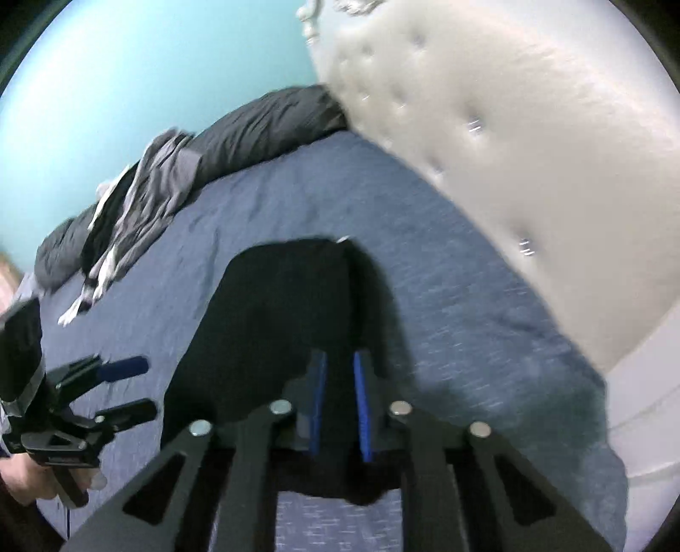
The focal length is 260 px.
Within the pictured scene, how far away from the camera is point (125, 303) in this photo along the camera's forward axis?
473 millimetres

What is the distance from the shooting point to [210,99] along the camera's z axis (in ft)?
2.725

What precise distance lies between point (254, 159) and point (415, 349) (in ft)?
2.608

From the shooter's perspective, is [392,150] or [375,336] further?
[392,150]

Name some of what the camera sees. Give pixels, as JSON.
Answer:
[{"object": "teal wall", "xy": [149, 68]}]

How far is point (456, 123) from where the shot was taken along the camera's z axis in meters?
0.238

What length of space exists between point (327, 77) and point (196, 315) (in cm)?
85.1

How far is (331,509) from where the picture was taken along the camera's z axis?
149 millimetres

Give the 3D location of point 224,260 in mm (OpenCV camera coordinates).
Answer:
(-212, -55, 445)

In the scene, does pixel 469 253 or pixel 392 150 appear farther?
pixel 392 150

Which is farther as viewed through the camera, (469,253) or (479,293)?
(469,253)

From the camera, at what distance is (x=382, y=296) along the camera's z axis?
27.0 centimetres

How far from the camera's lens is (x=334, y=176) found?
0.512 m

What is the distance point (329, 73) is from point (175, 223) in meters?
0.694

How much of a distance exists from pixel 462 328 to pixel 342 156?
0.509 meters

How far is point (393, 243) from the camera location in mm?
316

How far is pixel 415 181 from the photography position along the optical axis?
1.269 feet

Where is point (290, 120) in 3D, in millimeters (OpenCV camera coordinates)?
(-151, -522, 671)
